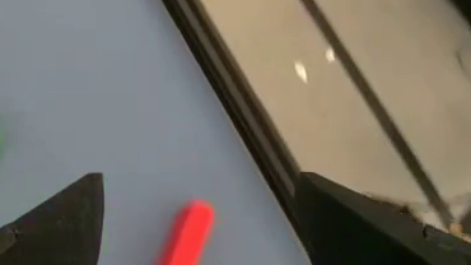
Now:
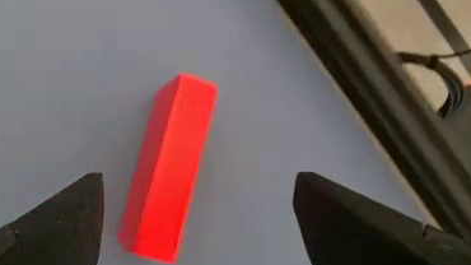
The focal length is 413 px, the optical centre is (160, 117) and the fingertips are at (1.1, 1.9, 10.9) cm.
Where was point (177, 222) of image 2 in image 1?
out of view
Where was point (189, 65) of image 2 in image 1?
[198, 193]
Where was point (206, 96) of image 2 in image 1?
[207, 213]
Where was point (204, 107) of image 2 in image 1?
[205, 219]
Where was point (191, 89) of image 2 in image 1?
[199, 207]
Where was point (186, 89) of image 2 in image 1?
[196, 207]
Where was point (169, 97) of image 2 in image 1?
[186, 210]
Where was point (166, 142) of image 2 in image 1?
[182, 234]
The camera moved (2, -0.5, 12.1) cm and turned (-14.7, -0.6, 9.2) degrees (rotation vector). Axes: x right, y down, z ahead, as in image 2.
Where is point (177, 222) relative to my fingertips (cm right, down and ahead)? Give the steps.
In image 1: out of view, so can't triangulate
Depth: about 12.7 cm
Right of the camera = (x - centre x) * depth / focal length = (177 - 160) * 12.7 / 413 = 0.5 cm
Down from the camera = (y - centre y) * depth / focal length = (222 - 117) * 12.7 / 413 = 3.2 cm
Offset = (right, down, depth) - fingertips = (0.5, 3.2, 12.7) - (1.1, 1.9, 10.9) = (-0.6, 1.3, 1.8) cm
Is that point where the fingertips would close? no
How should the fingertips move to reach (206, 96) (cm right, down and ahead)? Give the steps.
In image 1: (207, 213)
Lens distortion: small, but the shift is too small to rely on once the turn is undone
Depth: about 13.5 cm
Right of the camera = (x - centre x) * depth / focal length = (206 - 160) * 13.5 / 413 = 1.5 cm
Down from the camera = (y - centre y) * depth / focal length = (96 - 117) * 13.5 / 413 = -0.7 cm
Offset = (right, down, depth) - fingertips = (1.5, -0.7, 13.5) - (1.1, 1.9, 10.9) = (0.4, -2.6, 2.6) cm
Is that point where the fingertips would close? no
